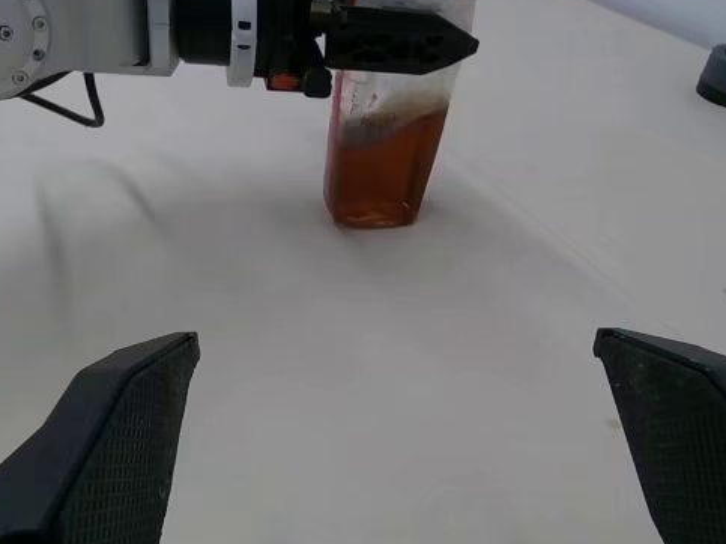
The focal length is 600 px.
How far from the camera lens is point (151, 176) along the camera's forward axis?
0.371 m

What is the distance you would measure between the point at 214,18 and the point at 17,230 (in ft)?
0.561

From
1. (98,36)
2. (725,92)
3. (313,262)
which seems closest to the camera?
(98,36)

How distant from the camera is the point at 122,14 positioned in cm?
24.4

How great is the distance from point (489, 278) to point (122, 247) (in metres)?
0.199

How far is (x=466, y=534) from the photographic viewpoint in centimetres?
20.5

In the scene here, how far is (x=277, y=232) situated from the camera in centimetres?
33.7

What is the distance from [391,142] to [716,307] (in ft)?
0.614

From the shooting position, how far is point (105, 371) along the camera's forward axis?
0.076m

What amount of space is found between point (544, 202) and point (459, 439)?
0.632 feet

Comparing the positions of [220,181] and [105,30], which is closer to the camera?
[105,30]

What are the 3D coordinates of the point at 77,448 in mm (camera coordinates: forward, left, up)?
(62, 31, -19)

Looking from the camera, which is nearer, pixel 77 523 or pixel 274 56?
pixel 77 523

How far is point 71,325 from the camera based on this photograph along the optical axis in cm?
27.2

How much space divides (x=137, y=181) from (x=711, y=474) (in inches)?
14.03

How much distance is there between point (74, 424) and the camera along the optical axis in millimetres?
65

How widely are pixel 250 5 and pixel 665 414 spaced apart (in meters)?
0.229

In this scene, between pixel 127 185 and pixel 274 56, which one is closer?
pixel 274 56

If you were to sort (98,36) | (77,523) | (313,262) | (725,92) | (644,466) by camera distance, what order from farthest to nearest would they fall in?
(725,92) → (313,262) → (98,36) → (644,466) → (77,523)

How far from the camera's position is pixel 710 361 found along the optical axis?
81 mm

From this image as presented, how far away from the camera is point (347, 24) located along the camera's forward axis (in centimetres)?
25.2

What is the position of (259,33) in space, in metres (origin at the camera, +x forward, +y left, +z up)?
(0.255, 0.045, 0.102)

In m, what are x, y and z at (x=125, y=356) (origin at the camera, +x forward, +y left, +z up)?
(0.084, 0.035, -0.012)
